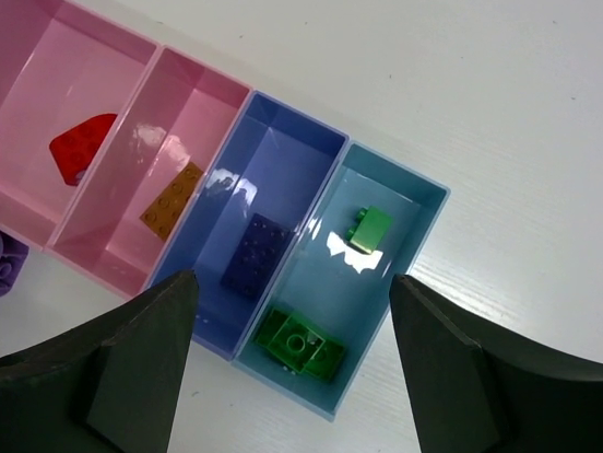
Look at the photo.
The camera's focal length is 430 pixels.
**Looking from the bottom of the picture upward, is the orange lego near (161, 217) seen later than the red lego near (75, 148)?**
no

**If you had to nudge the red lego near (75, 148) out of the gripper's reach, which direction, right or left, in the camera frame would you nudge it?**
left

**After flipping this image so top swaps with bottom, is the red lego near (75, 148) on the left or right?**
left

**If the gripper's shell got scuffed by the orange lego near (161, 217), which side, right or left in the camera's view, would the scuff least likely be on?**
right

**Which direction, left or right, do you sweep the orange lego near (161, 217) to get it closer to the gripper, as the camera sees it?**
right

